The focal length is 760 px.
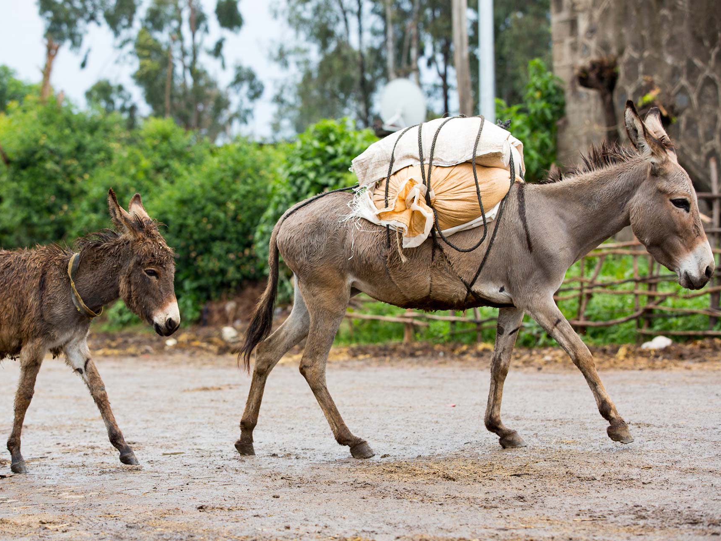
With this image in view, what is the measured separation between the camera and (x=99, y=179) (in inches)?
686

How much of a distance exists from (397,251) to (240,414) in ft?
9.23

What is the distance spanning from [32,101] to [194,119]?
12.0 m

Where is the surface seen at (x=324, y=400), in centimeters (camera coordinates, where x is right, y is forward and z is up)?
(-25, 525, -90)

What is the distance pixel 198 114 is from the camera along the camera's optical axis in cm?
3764

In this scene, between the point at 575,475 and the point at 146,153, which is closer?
the point at 575,475

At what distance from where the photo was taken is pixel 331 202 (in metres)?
5.57

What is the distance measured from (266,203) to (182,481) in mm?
10933

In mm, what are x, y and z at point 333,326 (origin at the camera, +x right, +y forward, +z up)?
(-190, 5313, -395)

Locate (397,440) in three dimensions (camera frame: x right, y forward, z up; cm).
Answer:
(28, 566, -127)

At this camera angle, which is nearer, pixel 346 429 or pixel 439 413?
pixel 346 429

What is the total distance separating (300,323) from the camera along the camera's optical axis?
223 inches

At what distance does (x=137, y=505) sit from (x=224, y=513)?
1.79ft

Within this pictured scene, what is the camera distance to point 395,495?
4.04 metres

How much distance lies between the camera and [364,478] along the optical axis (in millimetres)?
4478

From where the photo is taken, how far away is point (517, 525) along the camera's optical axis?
3457 mm

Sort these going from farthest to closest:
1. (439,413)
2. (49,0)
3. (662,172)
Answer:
(49,0), (439,413), (662,172)

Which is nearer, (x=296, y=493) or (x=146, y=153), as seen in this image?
(x=296, y=493)

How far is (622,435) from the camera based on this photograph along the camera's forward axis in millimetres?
4880

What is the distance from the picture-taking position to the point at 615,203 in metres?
5.19

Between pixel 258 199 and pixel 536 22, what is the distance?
16.7m

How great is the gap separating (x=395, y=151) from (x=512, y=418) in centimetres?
245

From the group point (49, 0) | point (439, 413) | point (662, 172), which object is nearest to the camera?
point (662, 172)
